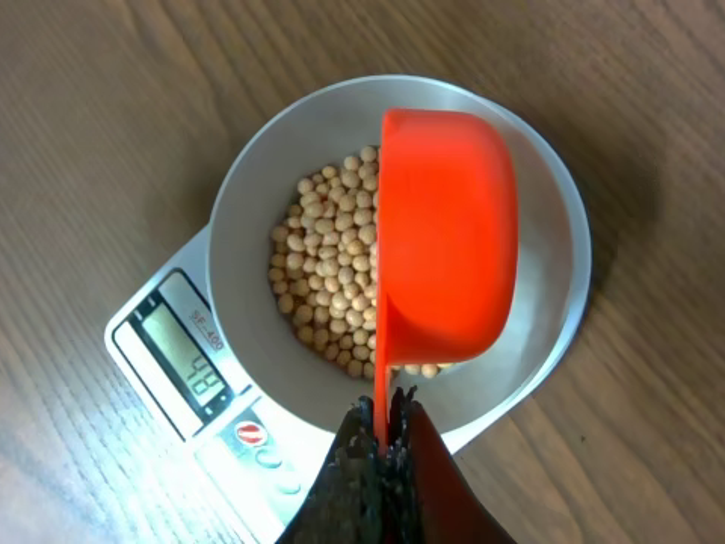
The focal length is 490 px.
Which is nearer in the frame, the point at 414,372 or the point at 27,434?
the point at 414,372

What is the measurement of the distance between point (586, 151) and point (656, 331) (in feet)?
0.290

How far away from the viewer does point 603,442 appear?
22.0 centimetres

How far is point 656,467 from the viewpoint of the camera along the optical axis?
0.708 feet

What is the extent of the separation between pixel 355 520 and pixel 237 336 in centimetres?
11.4

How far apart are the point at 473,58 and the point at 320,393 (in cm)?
17.5

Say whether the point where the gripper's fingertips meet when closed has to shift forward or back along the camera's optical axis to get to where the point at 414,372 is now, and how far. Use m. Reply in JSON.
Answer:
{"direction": "forward", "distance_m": 0.097}

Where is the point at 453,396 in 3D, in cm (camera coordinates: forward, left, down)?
(16.9, -3.2, 4.3)

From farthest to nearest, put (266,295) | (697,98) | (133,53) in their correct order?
(133,53)
(697,98)
(266,295)

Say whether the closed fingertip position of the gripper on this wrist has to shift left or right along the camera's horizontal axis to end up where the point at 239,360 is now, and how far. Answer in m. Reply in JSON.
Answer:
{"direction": "left", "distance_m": 0.042}

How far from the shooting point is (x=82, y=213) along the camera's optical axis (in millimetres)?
270

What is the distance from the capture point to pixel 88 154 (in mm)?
271

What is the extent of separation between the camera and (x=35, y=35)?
281 mm

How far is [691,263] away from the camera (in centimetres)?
21.7

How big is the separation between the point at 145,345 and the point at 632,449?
23.4cm

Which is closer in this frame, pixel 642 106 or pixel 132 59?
pixel 642 106

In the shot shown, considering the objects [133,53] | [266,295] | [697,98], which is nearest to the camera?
[266,295]

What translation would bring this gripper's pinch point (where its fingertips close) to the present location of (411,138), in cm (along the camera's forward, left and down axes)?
(0.0, -0.8, -6.0)

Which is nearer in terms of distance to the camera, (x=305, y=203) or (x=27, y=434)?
(x=305, y=203)

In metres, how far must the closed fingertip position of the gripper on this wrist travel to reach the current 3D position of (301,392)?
0.078

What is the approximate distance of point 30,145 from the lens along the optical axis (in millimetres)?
278

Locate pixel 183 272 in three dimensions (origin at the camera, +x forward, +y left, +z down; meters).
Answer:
(0.236, 0.086, 0.000)

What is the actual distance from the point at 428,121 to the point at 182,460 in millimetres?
227

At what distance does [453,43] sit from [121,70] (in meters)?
0.181

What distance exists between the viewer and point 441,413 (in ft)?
0.530

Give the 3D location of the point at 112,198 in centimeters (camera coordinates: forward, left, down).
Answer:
(26.8, 13.6, -4.0)

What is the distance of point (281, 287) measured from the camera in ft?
0.635
